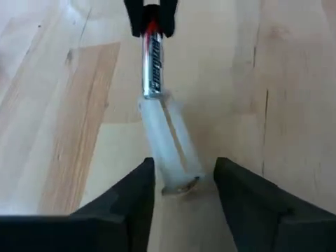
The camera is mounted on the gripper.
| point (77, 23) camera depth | 20.0 centimetres |
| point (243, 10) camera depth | 16.0 centimetres |
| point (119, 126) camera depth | 13.8 centimetres |
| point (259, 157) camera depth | 11.1 centimetres |
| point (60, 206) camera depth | 12.3 centimetres |
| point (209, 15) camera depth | 16.6 centimetres |
